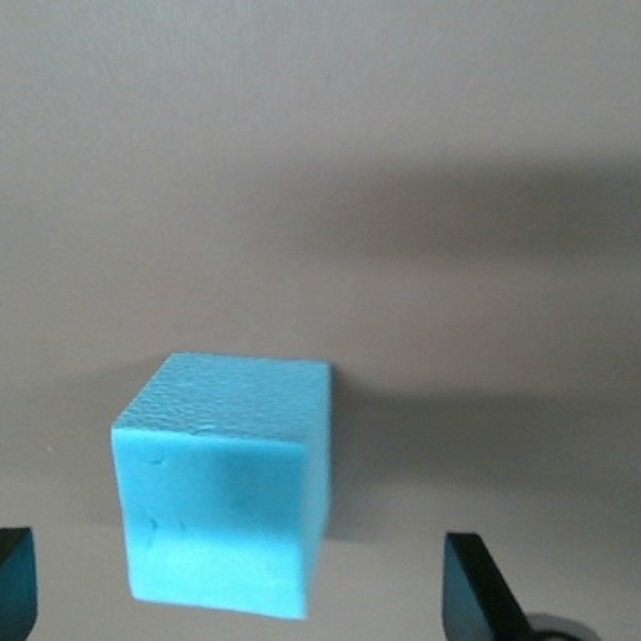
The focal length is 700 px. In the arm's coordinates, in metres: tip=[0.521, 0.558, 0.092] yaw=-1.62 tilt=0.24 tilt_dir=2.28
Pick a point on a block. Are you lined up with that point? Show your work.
Block: pixel (221, 446)
Going straight down, the gripper lands at: (278, 459)
Error right in the picture ≈ -0.017 m
Error up in the picture ≈ 0.002 m
Picture right, in the arm's axes = (cos(yaw), sin(yaw)) = (cos(-1.62), sin(-1.62)) = (-0.049, -0.999)
Picture up, in the arm's axes = (-sin(yaw), cos(yaw)) = (0.999, -0.049)
Move = error right · picture right + error up · picture up = -0.017 · (-0.049, -0.999) + 0.002 · (0.999, -0.049) = (0.003, 0.017) m
Target = tip + move = (0.521, 0.558) + (0.003, 0.017) = (0.524, 0.575) m
Length of the move = √(0.003² + 0.017²) = 0.017 m
Lined up (within 0.02 m)? 0.017 < 0.02, so yes
